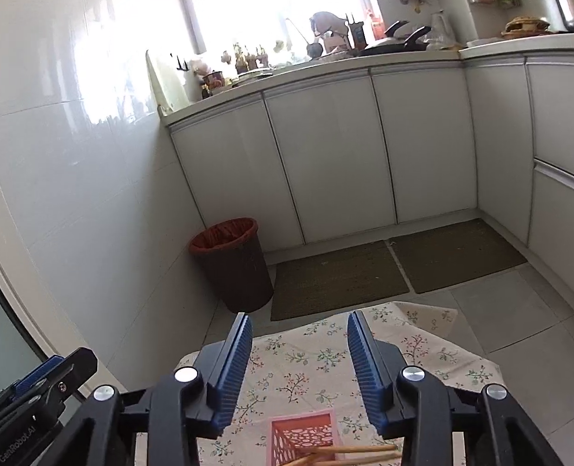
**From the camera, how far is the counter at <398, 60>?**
85.7 cm

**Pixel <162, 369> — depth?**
70.4 cm

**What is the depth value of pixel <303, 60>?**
142.1 cm

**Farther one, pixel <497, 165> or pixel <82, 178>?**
Pixel <497, 165>

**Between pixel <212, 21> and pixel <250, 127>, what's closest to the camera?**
Pixel <250, 127>

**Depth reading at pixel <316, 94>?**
95.4 cm

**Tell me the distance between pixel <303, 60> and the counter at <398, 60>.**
73.0 cm

